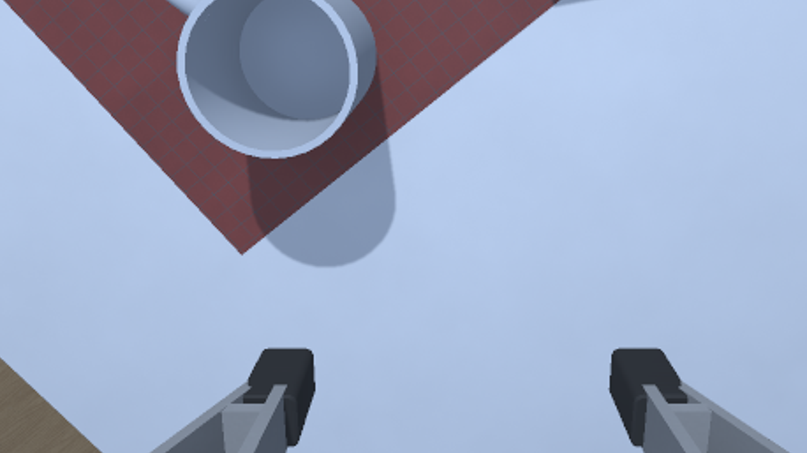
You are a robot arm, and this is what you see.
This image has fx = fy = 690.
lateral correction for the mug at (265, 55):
left
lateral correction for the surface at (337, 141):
left
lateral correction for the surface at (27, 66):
left
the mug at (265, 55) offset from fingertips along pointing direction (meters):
0.21
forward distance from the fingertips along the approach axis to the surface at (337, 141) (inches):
9
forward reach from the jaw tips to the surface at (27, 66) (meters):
0.22
